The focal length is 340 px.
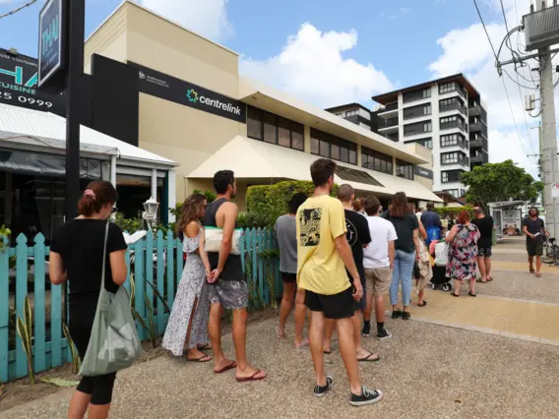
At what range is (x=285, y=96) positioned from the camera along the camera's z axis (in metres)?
15.4

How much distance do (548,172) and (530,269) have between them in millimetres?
5119

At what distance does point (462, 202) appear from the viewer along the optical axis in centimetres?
4360

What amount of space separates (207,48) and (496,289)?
12.6 metres

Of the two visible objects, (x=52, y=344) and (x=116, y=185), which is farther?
(x=116, y=185)

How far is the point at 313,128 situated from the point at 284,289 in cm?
1567

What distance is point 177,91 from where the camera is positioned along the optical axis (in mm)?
12344

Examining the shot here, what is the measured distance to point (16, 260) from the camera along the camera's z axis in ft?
10.3

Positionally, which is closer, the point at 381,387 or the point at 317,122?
the point at 381,387

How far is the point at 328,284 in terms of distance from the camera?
8.81 feet

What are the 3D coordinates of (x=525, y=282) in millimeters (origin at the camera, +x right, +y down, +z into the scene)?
(5383, 1607, 7320)

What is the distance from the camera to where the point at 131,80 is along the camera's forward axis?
10.5 metres

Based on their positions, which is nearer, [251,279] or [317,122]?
[251,279]

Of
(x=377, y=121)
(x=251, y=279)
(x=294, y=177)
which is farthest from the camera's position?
(x=377, y=121)

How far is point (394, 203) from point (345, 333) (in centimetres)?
284

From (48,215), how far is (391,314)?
9.13 metres

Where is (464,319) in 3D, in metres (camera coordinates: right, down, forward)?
(2.61, 1.55, 4.74)

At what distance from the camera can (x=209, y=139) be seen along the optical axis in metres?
13.4

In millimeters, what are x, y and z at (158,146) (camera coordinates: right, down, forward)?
(-4122, -2174, 11778)

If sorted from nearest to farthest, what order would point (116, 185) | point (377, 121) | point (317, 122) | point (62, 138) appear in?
1. point (62, 138)
2. point (116, 185)
3. point (317, 122)
4. point (377, 121)

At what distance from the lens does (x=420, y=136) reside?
55.5 metres

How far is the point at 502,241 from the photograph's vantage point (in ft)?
63.8

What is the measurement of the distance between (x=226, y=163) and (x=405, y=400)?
1142 centimetres
